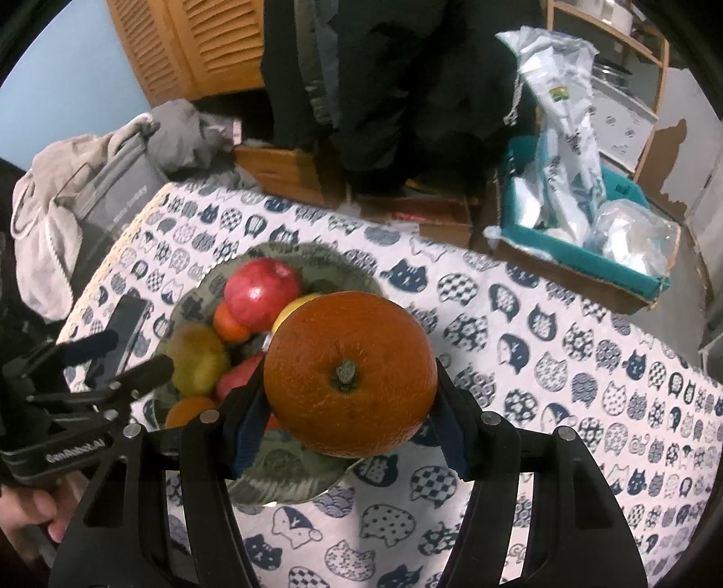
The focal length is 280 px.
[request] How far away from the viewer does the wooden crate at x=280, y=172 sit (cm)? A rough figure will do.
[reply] around 77 cm
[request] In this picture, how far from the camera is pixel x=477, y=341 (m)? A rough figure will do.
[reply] around 0.22 m
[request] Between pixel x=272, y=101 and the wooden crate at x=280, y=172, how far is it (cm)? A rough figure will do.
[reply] around 31 cm
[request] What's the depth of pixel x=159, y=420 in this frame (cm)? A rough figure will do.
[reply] around 20 cm
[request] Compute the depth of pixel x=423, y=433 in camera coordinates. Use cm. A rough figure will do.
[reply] around 19 cm
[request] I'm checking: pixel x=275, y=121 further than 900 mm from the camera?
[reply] no
